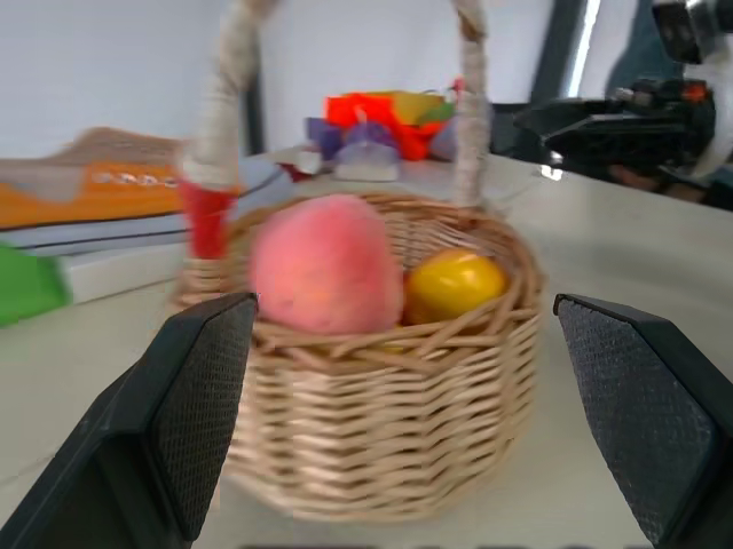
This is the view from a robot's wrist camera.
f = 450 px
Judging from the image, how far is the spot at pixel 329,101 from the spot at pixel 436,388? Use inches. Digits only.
26.3
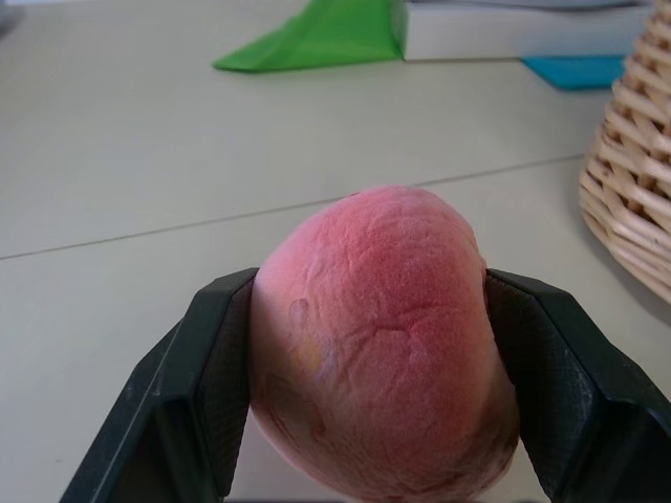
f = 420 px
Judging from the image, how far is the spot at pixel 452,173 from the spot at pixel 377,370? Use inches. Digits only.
6.4
